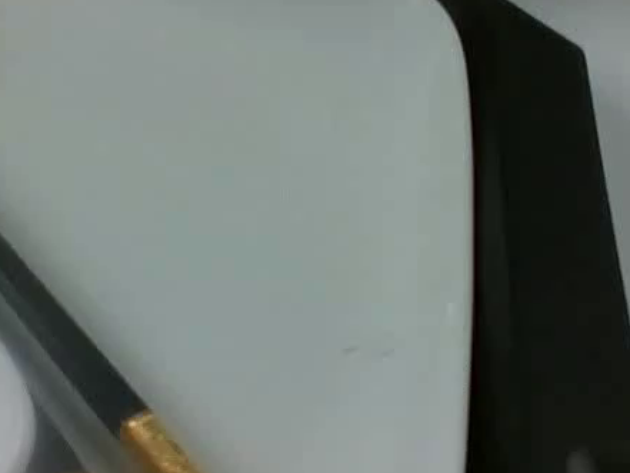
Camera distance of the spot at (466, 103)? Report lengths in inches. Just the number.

12.7

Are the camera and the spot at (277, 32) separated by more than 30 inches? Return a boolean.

false

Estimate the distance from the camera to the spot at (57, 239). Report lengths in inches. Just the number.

10.9

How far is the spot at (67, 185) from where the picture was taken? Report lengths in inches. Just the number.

11.3

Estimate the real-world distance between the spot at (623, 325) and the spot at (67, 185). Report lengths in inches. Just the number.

4.9

